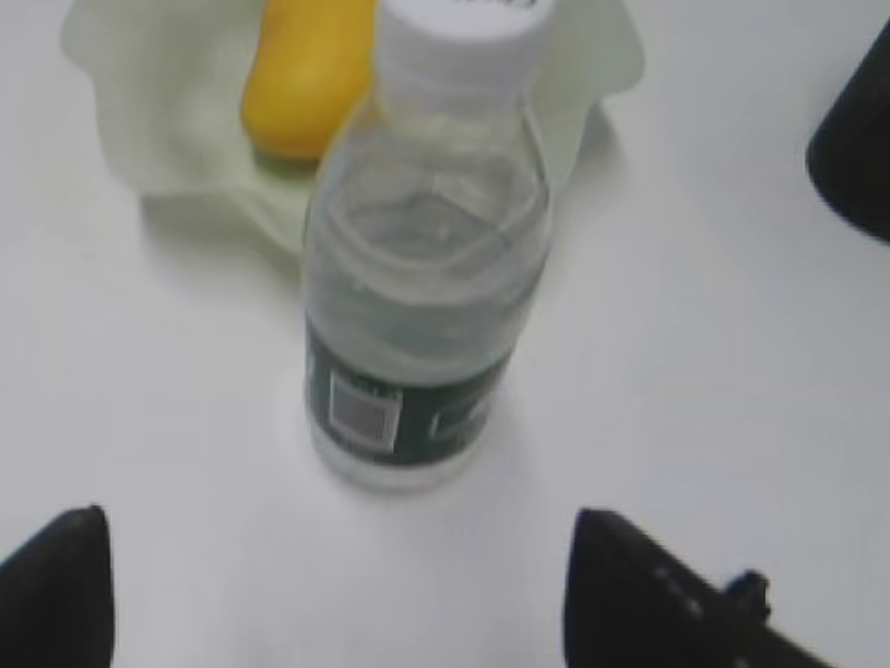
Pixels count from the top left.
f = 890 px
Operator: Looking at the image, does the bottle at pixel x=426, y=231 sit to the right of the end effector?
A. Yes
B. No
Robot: A
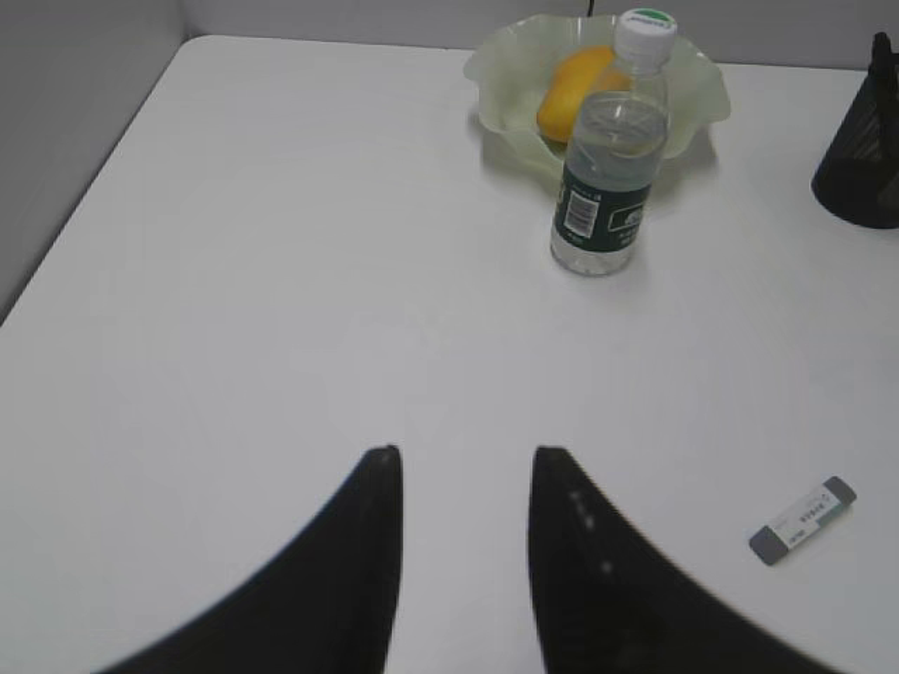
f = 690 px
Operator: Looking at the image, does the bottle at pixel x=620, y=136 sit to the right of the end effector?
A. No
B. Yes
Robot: B
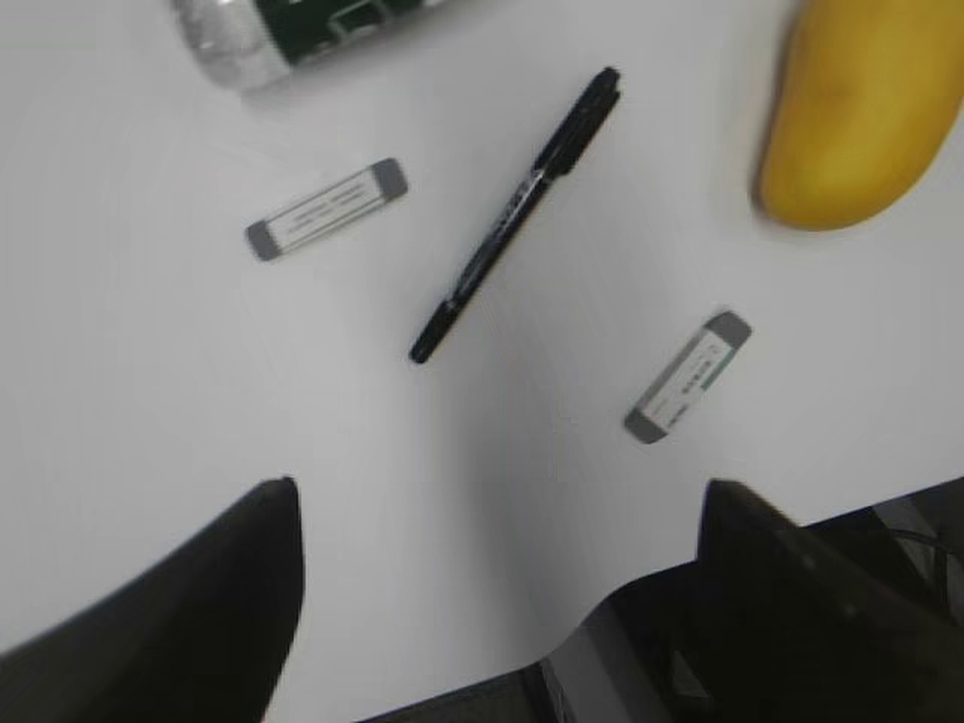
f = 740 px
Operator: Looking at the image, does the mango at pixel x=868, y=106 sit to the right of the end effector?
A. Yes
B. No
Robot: A
